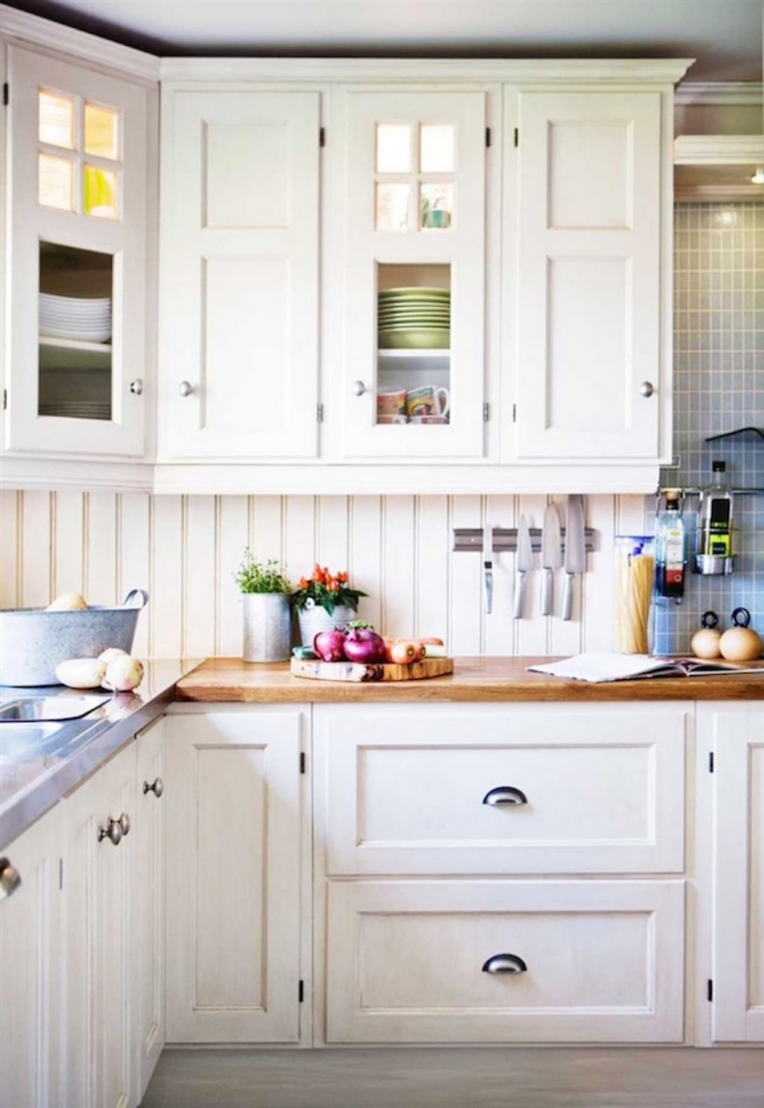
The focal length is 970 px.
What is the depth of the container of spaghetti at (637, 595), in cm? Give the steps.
Edge pixels: (635, 535), (635, 654)
Real size across the view ~ 30.8 cm
Apparent size = 654 - 535 = 119 px
Depth = focal length * real size / apparent size = 970 * 30.8 / 119 = 251.1 cm
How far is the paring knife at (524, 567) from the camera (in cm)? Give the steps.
Edge pixels: (524, 516), (519, 619)
Real size across the view ~ 27.7 cm
Apparent size = sqrt((524 - 519)**2 + (619 - 516)**2) = 103 px
Depth = focal length * real size / apparent size = 970 * 27.7 / 103 = 260.9 cm
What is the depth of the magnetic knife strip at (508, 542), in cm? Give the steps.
Edge pixels: (453, 540), (597, 540)
Real size across the view ~ 38.9 cm
Apparent size = 597 - 453 = 144 px
Depth = focal length * real size / apparent size = 970 * 38.9 / 144 = 262.0 cm
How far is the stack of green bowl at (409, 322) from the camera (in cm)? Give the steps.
Edge pixels: (377, 318), (450, 318)
Real size across the view ~ 17.7 cm
Apparent size = 450 - 377 = 73 px
Depth = focal length * real size / apparent size = 970 * 17.7 / 73 = 235.2 cm
